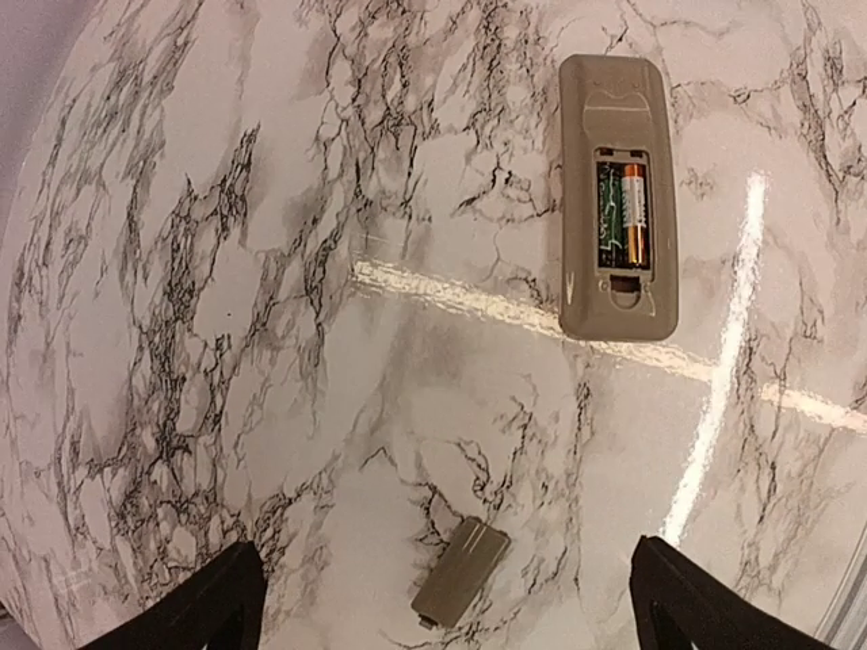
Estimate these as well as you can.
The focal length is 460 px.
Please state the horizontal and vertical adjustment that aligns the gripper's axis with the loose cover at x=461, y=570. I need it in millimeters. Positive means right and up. (8, -92)
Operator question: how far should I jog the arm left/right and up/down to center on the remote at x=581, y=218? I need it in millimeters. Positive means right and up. (54, 58)
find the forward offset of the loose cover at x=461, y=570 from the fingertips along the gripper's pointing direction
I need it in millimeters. 68
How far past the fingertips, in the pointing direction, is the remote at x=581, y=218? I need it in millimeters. 114
